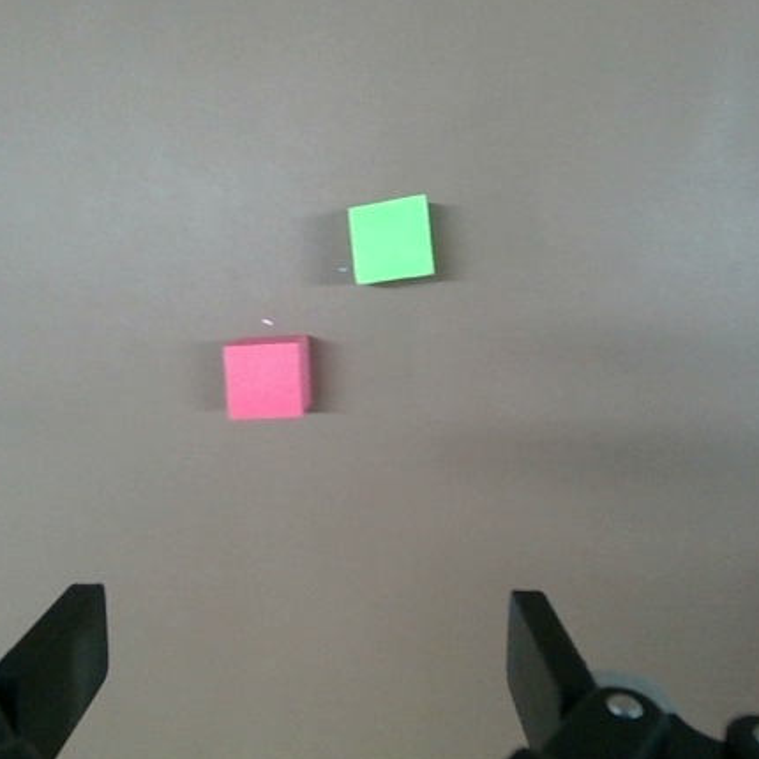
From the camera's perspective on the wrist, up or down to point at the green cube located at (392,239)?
up

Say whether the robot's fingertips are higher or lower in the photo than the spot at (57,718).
higher

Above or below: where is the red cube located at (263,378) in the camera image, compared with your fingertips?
above

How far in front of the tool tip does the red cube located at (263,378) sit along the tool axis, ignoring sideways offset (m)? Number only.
0.396

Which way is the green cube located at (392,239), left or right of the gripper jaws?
right

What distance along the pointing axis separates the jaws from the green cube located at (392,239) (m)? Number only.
0.380

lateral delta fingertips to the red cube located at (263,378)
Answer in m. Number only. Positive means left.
+0.062

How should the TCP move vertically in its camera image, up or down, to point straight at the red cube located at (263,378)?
up

